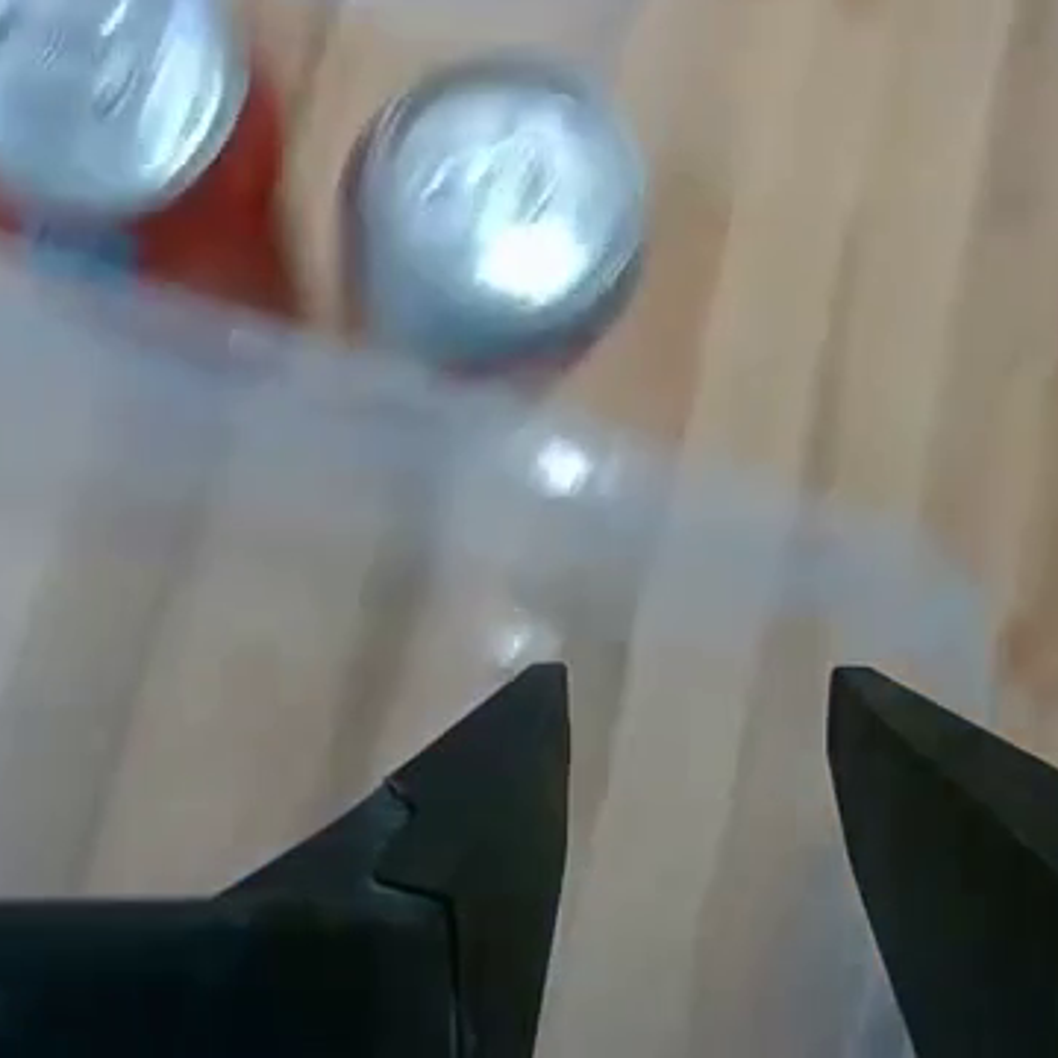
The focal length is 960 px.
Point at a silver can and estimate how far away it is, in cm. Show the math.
Position in the image: (495, 174)
Edges: (348, 211), (645, 211)
Size in pixels = 645 - 348 = 297 px
Physical size ~ 5.8 cm
Distance from the camera = focal length * physical size / size in pixels = 960 * 5.8 / 297 = 18.7 cm
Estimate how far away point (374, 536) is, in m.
0.290
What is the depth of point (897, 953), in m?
0.086
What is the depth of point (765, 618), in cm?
32.0
